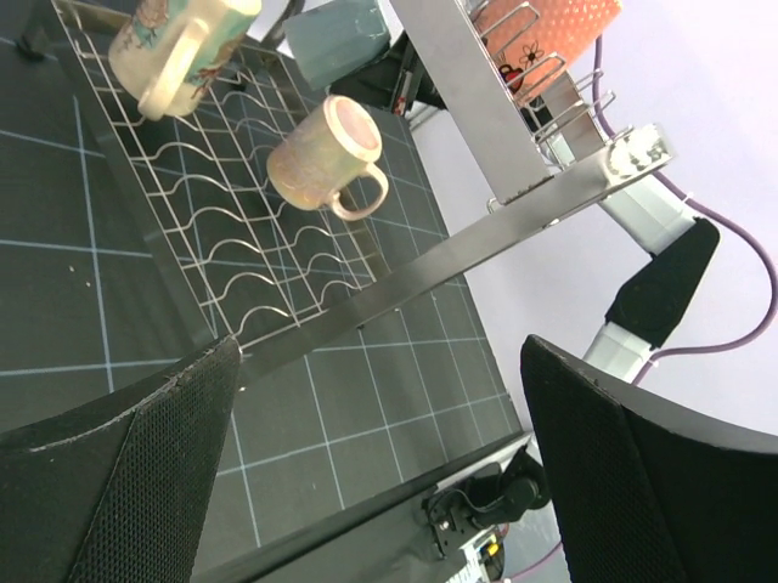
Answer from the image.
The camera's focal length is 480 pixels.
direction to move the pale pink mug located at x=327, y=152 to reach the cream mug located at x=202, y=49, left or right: left
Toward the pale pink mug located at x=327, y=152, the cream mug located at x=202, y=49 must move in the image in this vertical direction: down.
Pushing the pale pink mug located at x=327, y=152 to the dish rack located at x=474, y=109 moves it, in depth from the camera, closer
